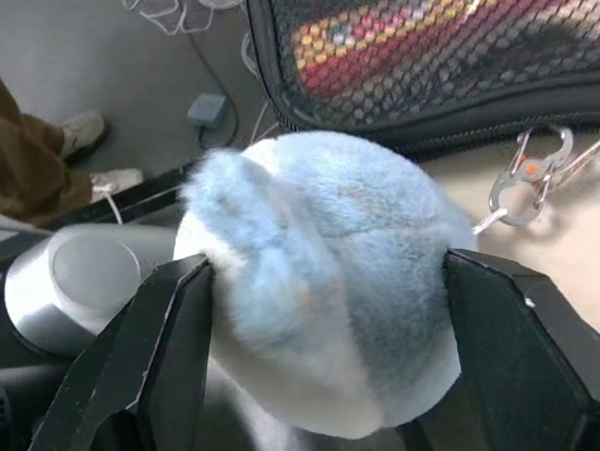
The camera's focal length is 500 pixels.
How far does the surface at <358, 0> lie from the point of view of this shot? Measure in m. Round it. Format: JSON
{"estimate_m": 0.18}
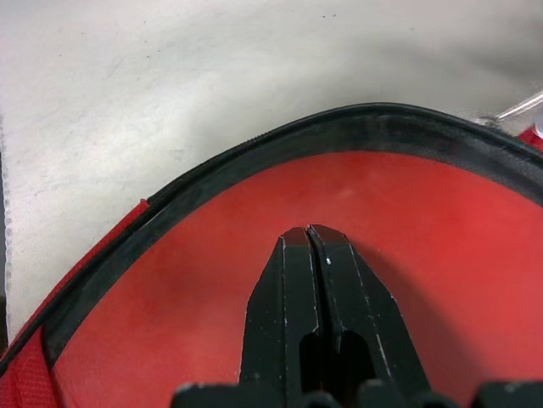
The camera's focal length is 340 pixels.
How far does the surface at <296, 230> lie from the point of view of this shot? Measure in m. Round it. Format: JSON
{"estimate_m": 0.09}
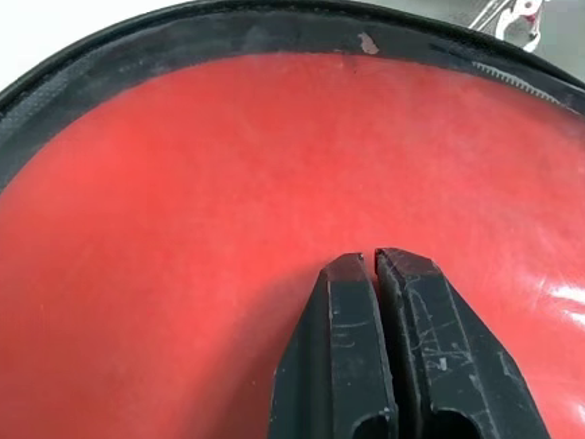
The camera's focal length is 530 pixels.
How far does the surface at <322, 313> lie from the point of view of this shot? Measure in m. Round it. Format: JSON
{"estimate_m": 0.08}
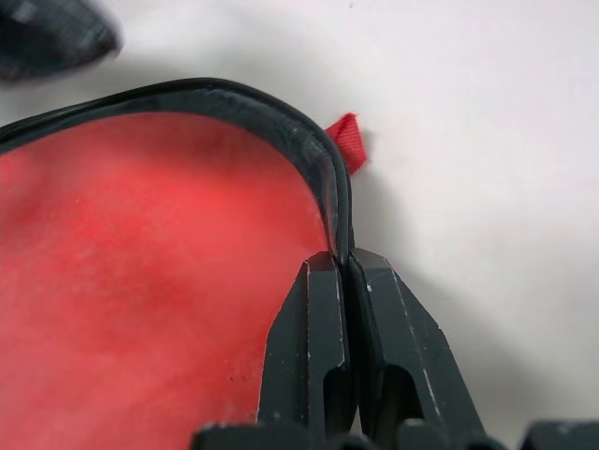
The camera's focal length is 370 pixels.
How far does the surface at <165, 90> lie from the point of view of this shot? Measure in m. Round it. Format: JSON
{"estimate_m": 0.15}
